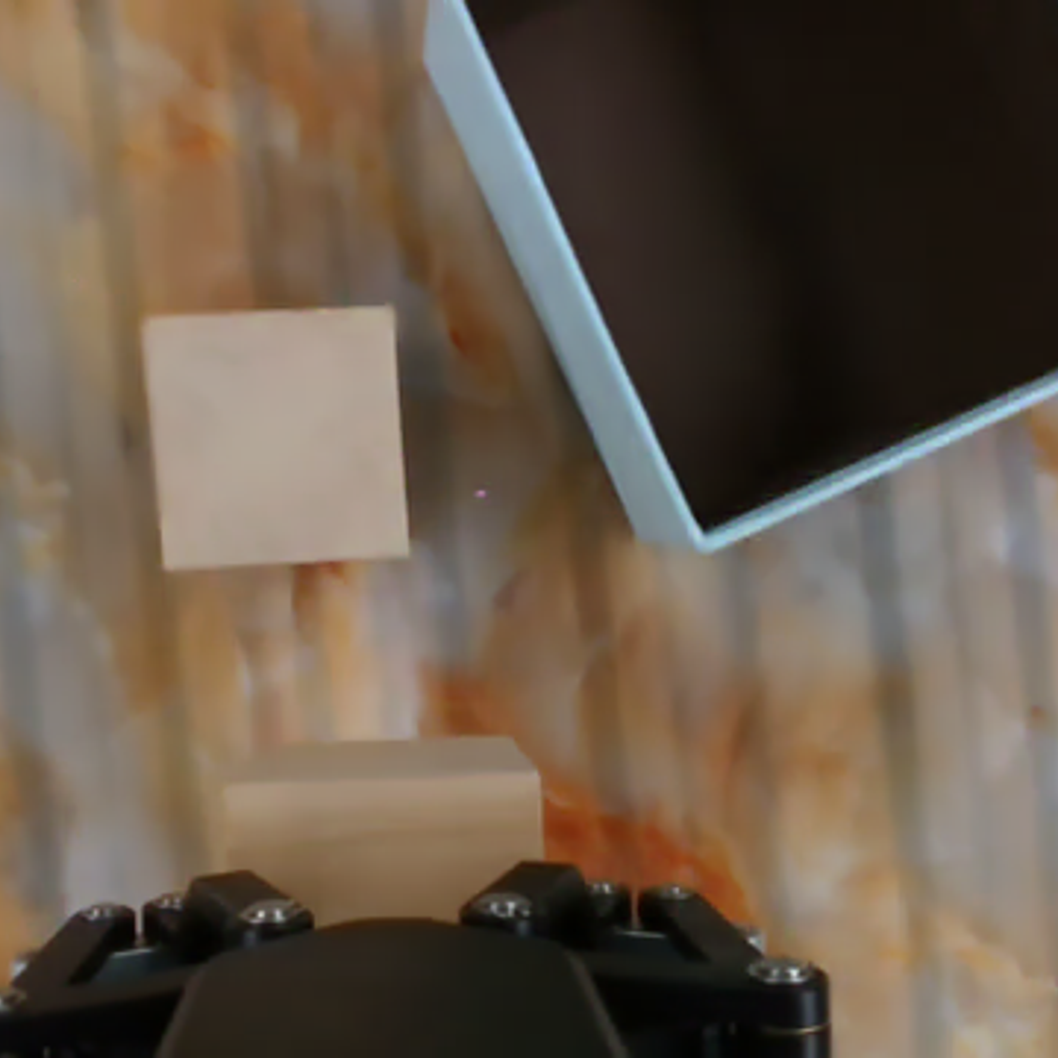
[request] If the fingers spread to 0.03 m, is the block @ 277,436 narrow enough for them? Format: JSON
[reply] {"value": false}
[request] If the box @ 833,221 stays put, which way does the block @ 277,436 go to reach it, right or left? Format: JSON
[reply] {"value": "right"}
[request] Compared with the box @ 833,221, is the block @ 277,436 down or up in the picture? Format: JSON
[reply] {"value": "down"}
